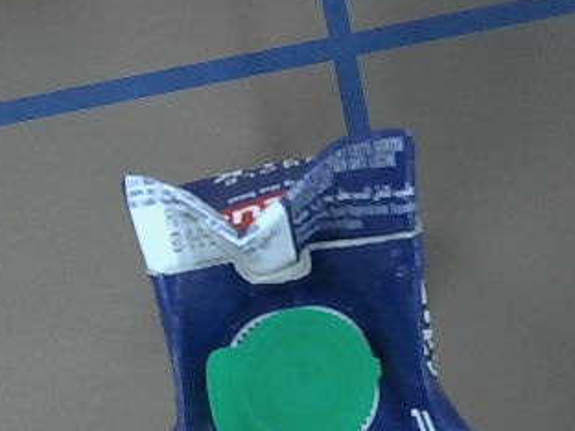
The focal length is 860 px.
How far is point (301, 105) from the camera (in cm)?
37.1
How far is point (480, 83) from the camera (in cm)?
37.1
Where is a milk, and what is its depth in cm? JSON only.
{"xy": [303, 334], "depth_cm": 17.5}
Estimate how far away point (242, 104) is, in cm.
37.1
